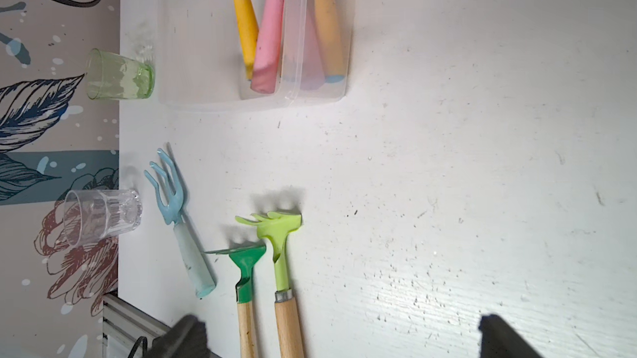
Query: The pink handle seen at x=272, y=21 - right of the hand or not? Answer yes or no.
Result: No
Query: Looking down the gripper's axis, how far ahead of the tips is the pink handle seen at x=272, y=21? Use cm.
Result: Approximately 27.8 cm.
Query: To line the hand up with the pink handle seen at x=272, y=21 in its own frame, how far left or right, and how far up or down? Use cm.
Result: Left: 6.5 cm, then up: 4.2 cm.
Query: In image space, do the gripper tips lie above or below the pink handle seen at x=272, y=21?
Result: Below.
